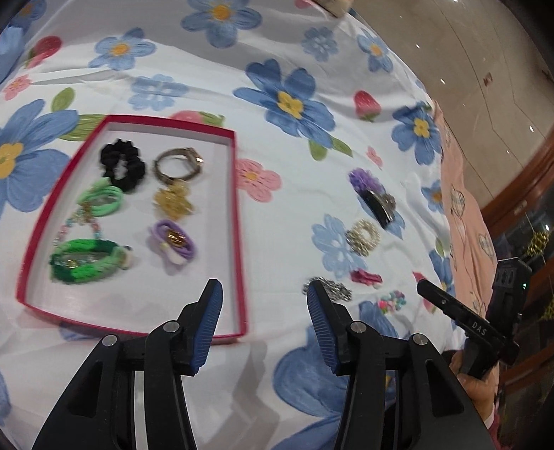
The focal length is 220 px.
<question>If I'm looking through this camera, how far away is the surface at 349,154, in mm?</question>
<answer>523 mm</answer>
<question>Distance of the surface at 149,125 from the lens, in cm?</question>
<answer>26.5 cm</answer>
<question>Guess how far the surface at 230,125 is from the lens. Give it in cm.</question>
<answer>34.1 cm</answer>
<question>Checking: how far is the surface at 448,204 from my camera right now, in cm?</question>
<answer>84.2 cm</answer>
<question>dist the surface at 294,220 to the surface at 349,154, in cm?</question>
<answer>33.0 cm</answer>
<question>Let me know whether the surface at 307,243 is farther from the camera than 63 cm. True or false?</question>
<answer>False</answer>
